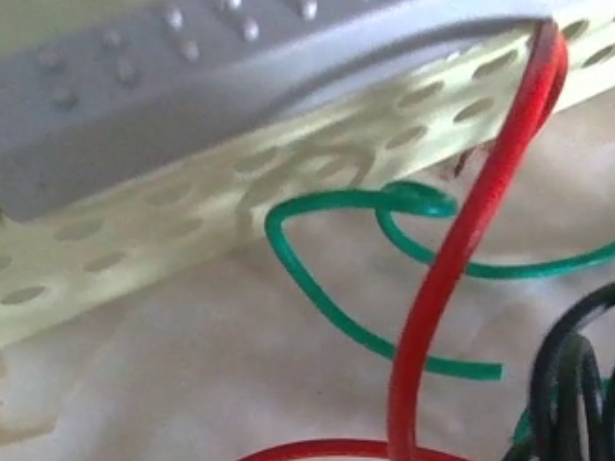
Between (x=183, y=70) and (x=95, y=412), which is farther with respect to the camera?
(x=95, y=412)

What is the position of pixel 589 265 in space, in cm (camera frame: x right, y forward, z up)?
(6.0, 15.5, -0.7)

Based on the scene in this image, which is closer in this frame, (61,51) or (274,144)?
(61,51)

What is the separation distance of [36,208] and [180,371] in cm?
7.3

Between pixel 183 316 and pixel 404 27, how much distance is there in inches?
3.45

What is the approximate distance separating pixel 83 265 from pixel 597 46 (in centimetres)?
10.1

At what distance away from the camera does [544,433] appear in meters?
0.095

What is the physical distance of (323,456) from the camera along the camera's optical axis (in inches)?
5.50

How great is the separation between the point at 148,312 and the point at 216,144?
0.244 ft

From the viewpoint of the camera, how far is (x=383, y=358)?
0.484 ft

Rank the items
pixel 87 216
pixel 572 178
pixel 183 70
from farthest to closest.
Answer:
pixel 572 178, pixel 87 216, pixel 183 70

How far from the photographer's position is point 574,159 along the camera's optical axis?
16.5 cm

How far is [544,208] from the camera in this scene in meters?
0.160

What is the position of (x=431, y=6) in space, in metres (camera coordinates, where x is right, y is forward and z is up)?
(0.013, 0.079, 0.023)

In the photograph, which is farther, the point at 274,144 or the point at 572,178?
the point at 572,178

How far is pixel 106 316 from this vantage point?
150 mm

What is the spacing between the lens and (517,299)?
0.152 meters

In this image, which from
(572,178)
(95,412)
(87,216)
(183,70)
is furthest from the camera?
(572,178)

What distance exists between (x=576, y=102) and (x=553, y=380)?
8.6 cm

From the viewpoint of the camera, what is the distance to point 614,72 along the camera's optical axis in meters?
0.157

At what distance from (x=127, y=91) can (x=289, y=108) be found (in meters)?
0.019

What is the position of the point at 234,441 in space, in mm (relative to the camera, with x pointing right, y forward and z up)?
(-14, 141, -40)

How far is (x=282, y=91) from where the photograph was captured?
0.081 meters
